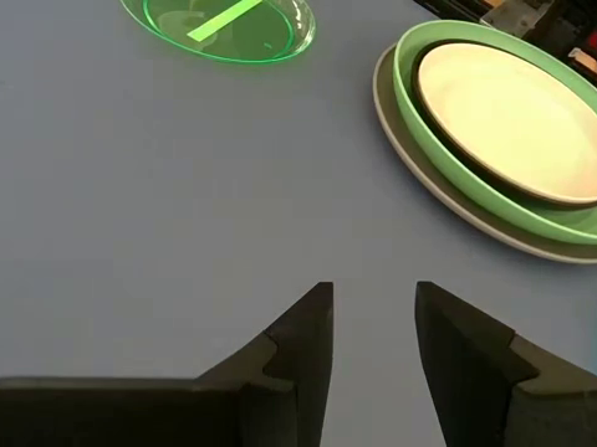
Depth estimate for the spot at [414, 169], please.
approx. 28 cm
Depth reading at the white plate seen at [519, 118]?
approx. 35 cm
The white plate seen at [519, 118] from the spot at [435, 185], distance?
approx. 15 cm
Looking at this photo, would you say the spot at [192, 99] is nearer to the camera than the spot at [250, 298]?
no
